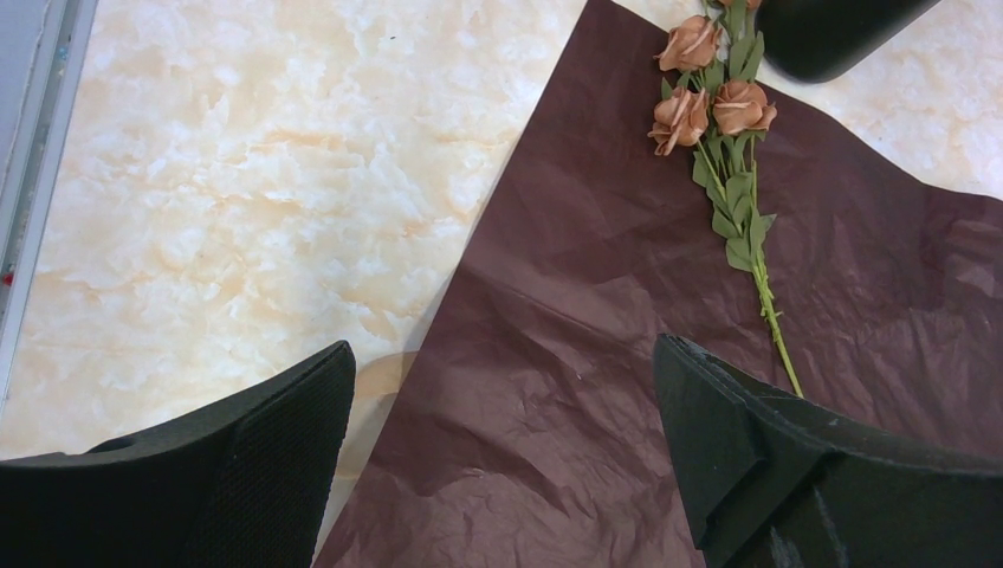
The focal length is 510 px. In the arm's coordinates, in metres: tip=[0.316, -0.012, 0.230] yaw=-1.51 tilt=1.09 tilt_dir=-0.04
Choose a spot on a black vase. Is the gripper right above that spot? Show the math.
Black vase: pixel (823, 32)
Spot straight below the gripper: (452, 375)
Error right in the picture ≈ 0.282 m
Error up in the picture ≈ 0.267 m
Picture right, in the arm's axes = (cos(yaw), sin(yaw)) = (cos(-1.51), sin(-1.51)) = (0.061, -0.998)
Picture up, in the arm's axes = (-sin(yaw), cos(yaw)) = (0.998, 0.061)
Move = error right × picture right + error up × picture up = 0.282 × (0.061, -0.998) + 0.267 × (0.998, 0.061) = (0.284, -0.265) m
New position = tip + move = (0.316, -0.012) + (0.284, -0.265) = (0.600, -0.277) m
Distance to move = √(0.284² + (-0.265)²) = 0.388 m
Lined up (within 0.02 m)? 0.388 ≥ 0.02, so no
